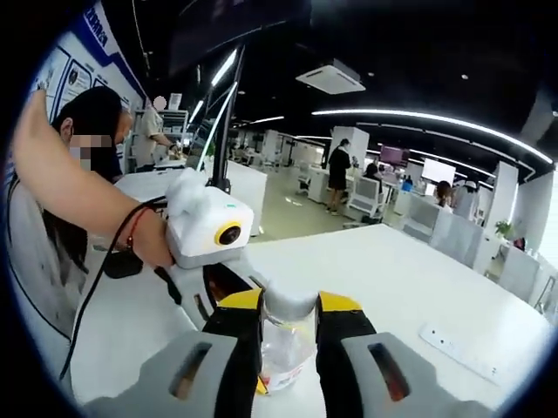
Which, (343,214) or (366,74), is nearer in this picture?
(366,74)

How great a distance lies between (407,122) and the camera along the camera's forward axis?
3824 millimetres

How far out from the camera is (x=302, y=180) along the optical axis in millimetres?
4636

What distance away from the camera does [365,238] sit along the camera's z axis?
2.209 ft

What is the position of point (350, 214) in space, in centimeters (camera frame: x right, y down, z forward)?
(121.9, 4.3, 341.5)

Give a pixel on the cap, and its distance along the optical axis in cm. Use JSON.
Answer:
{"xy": [289, 305], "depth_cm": 9.7}

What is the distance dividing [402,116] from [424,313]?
500.7cm

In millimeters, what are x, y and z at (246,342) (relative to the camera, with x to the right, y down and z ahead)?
(-17, 52, 59)

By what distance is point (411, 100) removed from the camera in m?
2.48

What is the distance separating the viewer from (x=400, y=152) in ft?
9.47

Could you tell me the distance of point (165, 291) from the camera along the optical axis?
0.844 feet

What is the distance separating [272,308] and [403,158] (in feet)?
12.10

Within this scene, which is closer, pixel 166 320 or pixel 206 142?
pixel 166 320

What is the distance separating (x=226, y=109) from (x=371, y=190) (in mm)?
2531

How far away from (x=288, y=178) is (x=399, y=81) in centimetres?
362.8

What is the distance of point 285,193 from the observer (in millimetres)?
4426

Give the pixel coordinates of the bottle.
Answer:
(281, 348)

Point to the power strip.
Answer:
(453, 344)

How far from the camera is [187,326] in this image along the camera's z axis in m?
0.21
